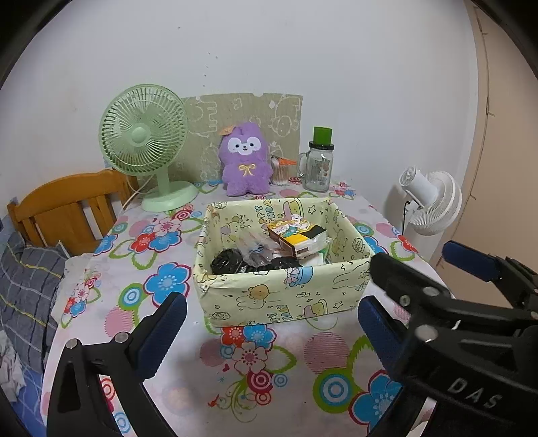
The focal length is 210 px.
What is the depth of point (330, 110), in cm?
57.4
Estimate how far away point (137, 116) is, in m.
0.30
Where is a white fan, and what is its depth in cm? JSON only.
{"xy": [430, 202], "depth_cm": 61.3}
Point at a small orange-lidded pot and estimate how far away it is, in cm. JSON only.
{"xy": [281, 168], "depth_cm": 57.9}
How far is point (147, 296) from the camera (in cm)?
26.6
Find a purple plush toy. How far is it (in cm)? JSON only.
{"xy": [245, 161], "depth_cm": 51.5}
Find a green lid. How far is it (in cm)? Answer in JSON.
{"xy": [322, 135], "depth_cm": 49.6}
